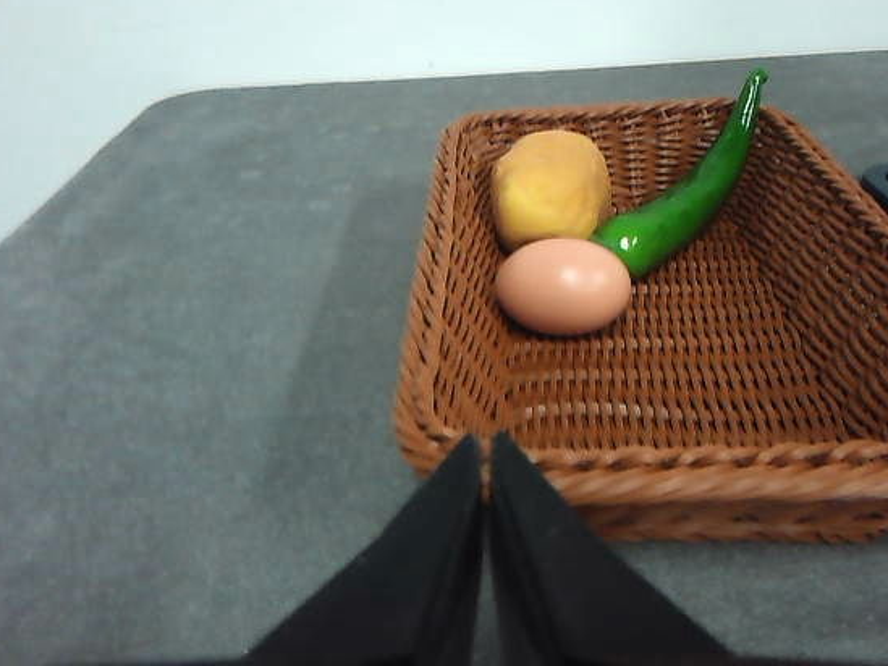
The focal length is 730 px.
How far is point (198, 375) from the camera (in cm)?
33.7
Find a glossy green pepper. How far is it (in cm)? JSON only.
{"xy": [693, 194], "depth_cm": 38.1}
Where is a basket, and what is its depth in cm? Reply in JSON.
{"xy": [798, 377], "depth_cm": 30.5}
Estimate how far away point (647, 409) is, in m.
0.292
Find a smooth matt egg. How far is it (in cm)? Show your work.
Position in the image: (565, 286)
Endpoints: (495, 287), (631, 287)
Span in pixels = 631 - 495 = 136 px
Real span ~ 5.9 cm
Depth = focal length * real span / span in pixels = 730 * 5.9 / 136 = 31.7 cm
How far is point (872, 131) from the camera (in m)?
0.551
